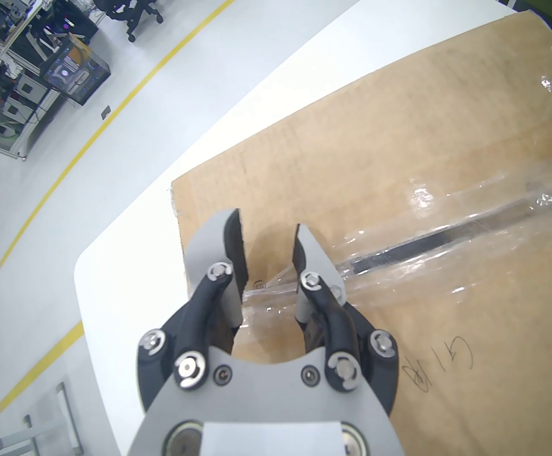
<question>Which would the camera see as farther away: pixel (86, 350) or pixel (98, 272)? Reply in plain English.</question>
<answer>Looks like pixel (86, 350).</answer>
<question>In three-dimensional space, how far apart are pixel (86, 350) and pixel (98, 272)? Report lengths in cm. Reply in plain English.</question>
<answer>About 135.5 centimetres apart.</answer>
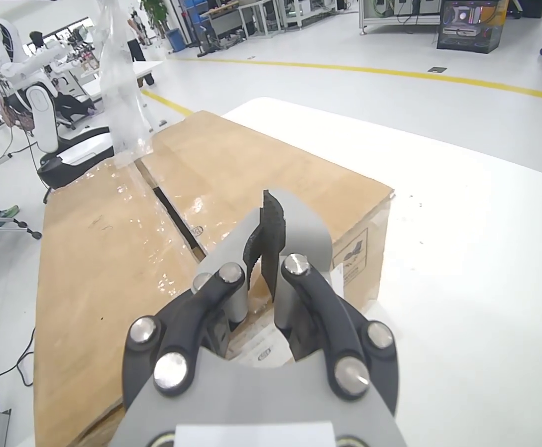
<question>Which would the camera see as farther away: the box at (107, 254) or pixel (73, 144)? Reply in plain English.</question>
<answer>Looks like pixel (73, 144).</answer>
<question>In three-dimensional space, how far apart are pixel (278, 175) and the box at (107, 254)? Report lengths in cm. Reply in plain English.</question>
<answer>About 14.9 centimetres apart.</answer>
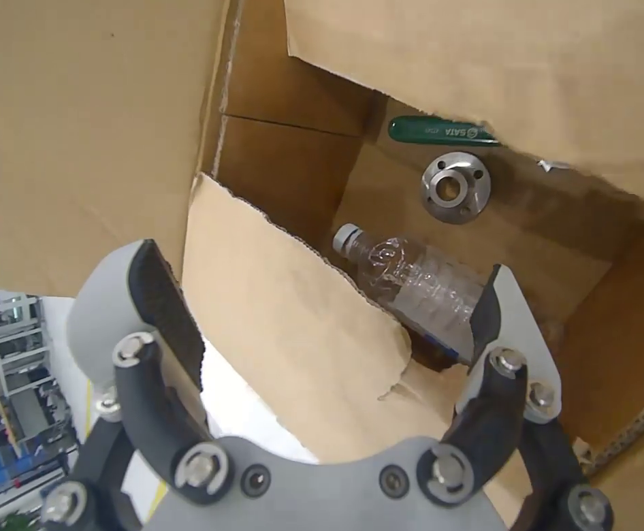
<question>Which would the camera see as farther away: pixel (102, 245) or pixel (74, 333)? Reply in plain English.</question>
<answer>Looks like pixel (102, 245).</answer>
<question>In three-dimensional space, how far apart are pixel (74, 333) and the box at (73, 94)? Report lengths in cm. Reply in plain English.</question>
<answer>About 15.2 centimetres apart.</answer>
